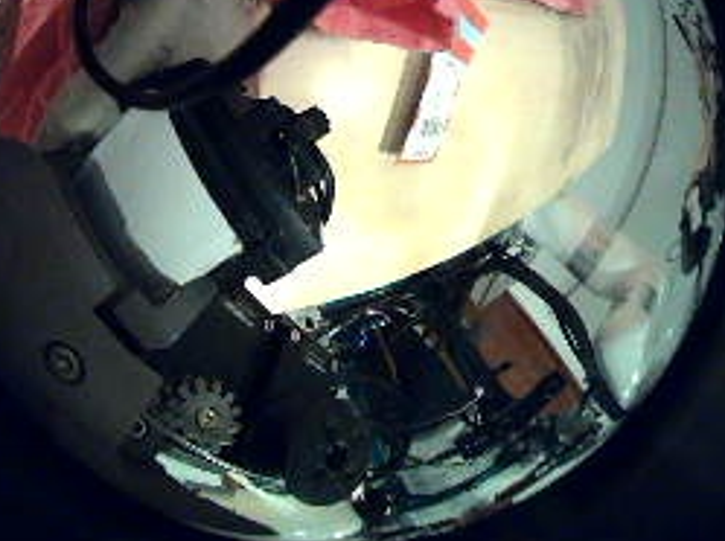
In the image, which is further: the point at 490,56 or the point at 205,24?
the point at 490,56

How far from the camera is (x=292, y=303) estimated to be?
19.7 centimetres

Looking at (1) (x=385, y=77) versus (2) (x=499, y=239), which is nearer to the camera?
(1) (x=385, y=77)

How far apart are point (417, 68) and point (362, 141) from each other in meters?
0.047

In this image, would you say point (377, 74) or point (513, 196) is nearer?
point (377, 74)

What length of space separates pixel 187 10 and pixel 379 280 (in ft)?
0.732

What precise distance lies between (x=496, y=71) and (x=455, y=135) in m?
0.051

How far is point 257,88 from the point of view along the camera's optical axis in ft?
0.195

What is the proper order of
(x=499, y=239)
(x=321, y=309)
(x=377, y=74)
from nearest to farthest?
1. (x=377, y=74)
2. (x=321, y=309)
3. (x=499, y=239)

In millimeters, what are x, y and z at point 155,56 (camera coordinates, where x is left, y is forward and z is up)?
(82, 32, 68)

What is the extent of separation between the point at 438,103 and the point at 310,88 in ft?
0.227

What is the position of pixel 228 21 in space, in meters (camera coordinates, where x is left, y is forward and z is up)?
(0.049, 0.033, 0.082)

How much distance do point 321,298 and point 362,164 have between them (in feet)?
0.420

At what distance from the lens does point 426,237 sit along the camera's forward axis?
7.16 inches

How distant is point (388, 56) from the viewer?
2.54 inches

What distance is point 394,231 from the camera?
161 mm

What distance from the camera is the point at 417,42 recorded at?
0.051 metres

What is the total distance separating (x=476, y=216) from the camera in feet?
0.630

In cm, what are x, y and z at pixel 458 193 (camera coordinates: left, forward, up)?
(-7.3, 15.6, 5.1)

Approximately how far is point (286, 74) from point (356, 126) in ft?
0.137

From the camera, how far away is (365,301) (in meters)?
0.349

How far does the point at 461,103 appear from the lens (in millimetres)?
96

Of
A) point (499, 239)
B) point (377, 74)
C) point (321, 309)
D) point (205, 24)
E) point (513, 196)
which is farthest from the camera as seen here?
point (499, 239)
